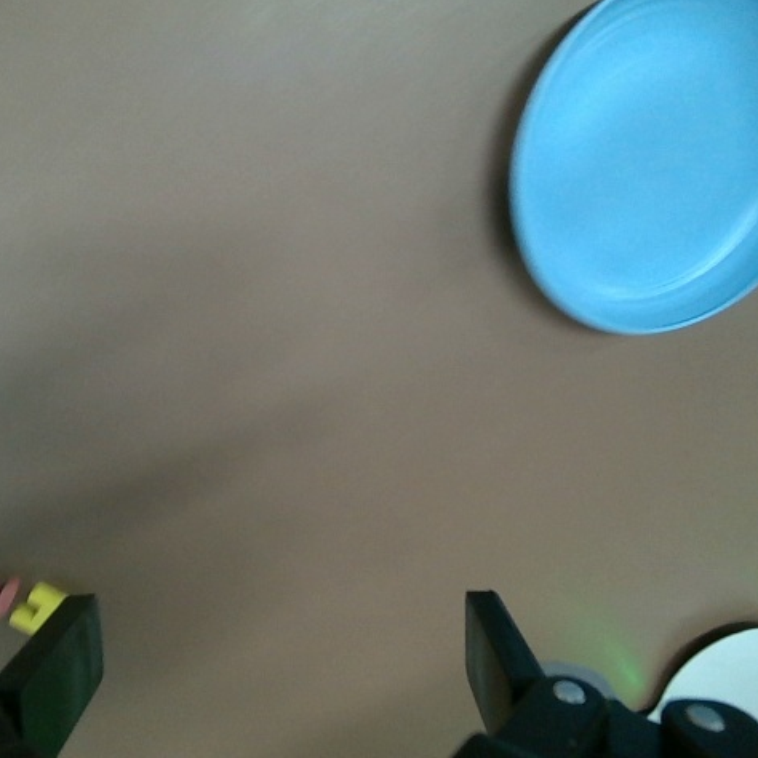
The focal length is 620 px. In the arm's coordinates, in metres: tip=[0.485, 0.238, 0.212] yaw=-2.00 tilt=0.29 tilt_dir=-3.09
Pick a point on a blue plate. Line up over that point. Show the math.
Blue plate: pixel (670, 170)
Spot straight below the gripper: (252, 346)
Gap right in the image ≈ 0.251 m
Gap up in the image ≈ 0.096 m
Image right, in the arm's axes = (cos(yaw), sin(yaw)) = (cos(-2.00), sin(-2.00)) = (-0.416, -0.909)
Image up, in the arm's axes = (-sin(yaw), cos(yaw)) = (0.909, -0.416)
Move = gap right * image right + gap up * image up = 0.251 * (-0.416, -0.909) + 0.096 * (0.909, -0.416) = (-0.017, -0.268) m
New position = tip + move = (0.485, 0.238) + (-0.017, -0.268) = (0.468, -0.030) m
Distance to move = sqrt((-0.017)^2 + (-0.268)^2) = 0.269 m
Lined up before moving (within 0.02 m)? 0.269 >= 0.02, so no
